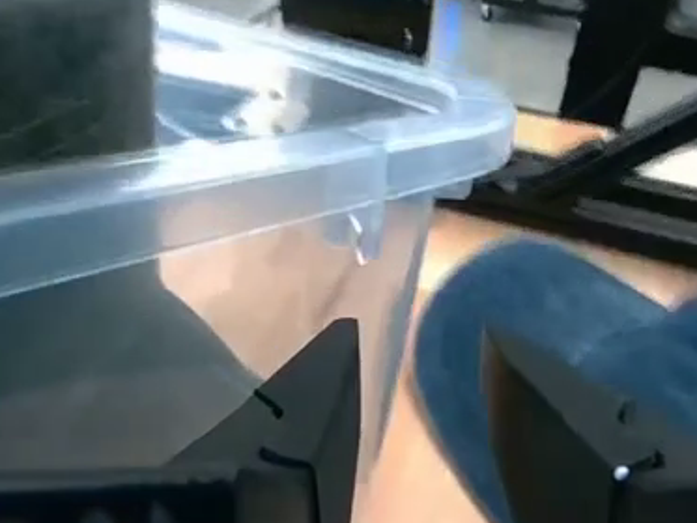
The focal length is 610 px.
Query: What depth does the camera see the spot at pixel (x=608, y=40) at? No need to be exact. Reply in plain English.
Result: The distance between the lens and the spot at pixel (x=608, y=40) is 23 inches.
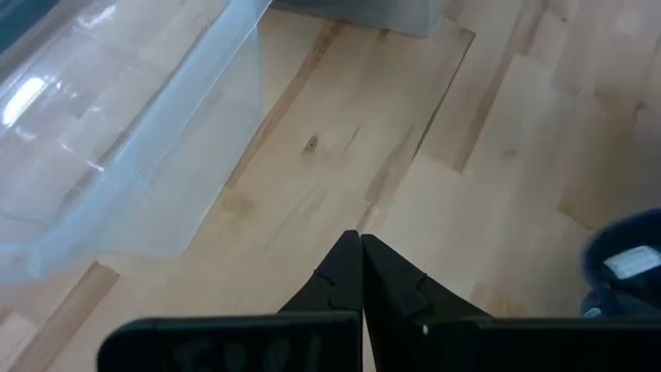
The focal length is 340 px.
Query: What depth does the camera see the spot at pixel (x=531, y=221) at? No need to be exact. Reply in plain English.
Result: The distance between the lens and the spot at pixel (x=531, y=221) is 11 inches.
